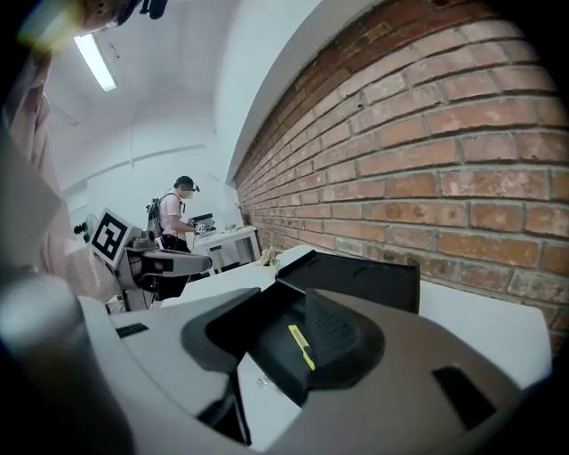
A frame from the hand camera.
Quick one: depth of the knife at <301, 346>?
15.7 centimetres
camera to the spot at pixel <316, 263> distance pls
29.0 centimetres
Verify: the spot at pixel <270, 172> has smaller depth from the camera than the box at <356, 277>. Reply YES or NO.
NO
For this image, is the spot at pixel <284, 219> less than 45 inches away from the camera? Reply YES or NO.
YES
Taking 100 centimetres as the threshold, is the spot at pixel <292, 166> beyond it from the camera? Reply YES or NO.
NO
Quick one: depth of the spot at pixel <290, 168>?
59.4 centimetres
